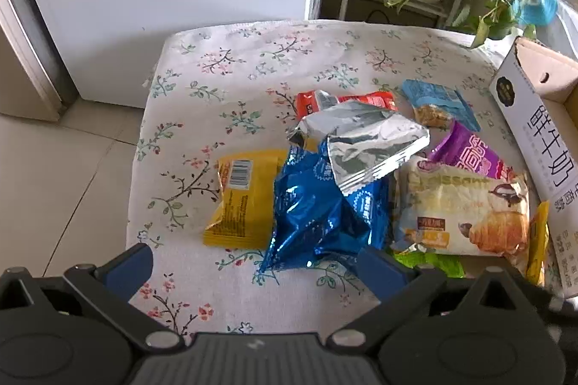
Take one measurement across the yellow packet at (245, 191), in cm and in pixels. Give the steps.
True span ≈ 7.6 cm
Endpoints: (234, 249), (253, 150)
Apparent span = √((253 − 234)² + (249 − 150)²) = 101 px
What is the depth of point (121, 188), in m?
0.570
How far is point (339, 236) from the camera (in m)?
0.179
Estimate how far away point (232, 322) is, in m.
0.190
